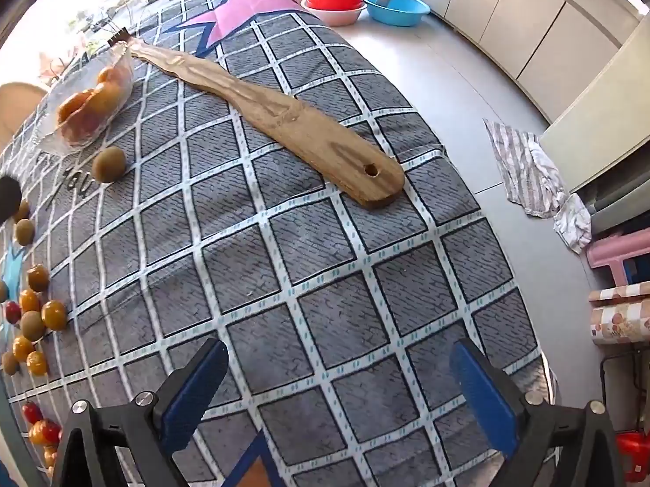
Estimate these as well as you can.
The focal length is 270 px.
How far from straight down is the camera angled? approx. 17°
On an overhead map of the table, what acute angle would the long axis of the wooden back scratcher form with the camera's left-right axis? approx. 41°
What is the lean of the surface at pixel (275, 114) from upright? approx. 84°
